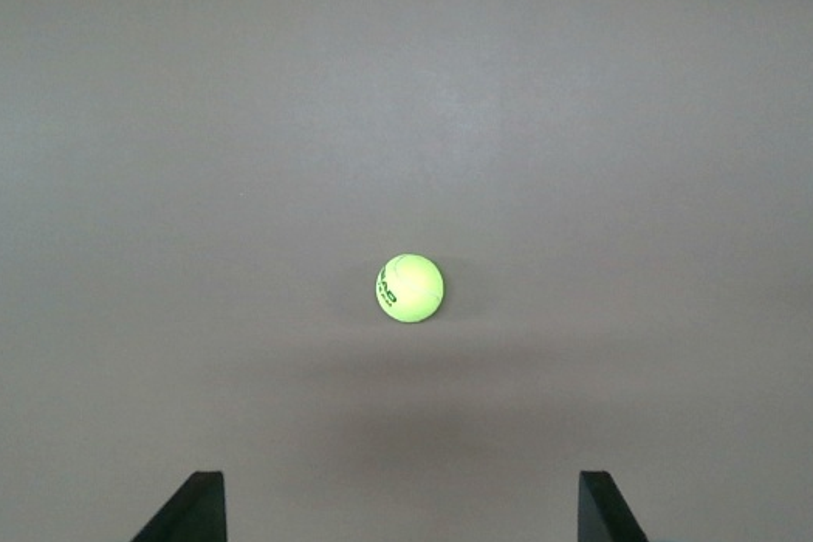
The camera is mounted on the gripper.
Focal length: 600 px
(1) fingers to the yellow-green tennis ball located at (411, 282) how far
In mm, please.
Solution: ~405 millimeters
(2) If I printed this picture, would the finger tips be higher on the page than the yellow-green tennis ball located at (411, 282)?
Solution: no
